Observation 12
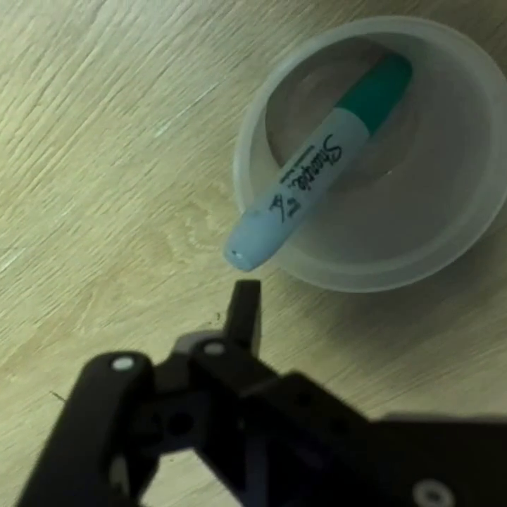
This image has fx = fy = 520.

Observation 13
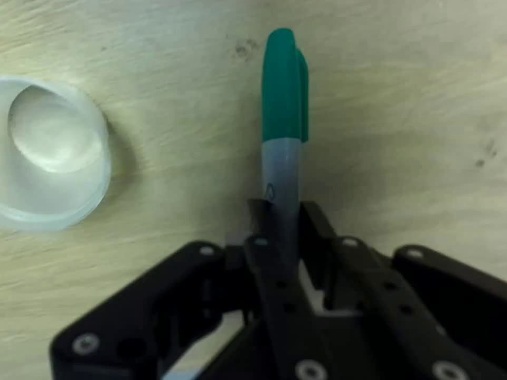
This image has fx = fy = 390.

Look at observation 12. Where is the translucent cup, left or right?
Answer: right
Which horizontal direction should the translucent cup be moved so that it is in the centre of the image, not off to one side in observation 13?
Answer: right
